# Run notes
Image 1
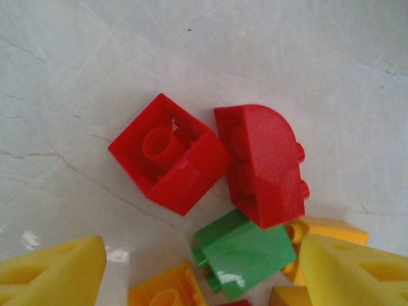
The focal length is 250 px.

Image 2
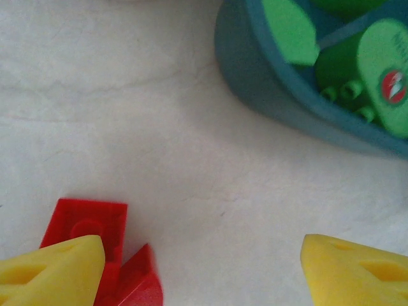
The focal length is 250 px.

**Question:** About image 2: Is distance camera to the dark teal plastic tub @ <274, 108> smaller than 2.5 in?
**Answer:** no

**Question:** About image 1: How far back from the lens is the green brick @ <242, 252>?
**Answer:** approx. 4.3 in

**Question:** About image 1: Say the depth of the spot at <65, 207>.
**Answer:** approx. 4.1 in

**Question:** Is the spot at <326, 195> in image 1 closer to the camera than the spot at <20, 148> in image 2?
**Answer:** no

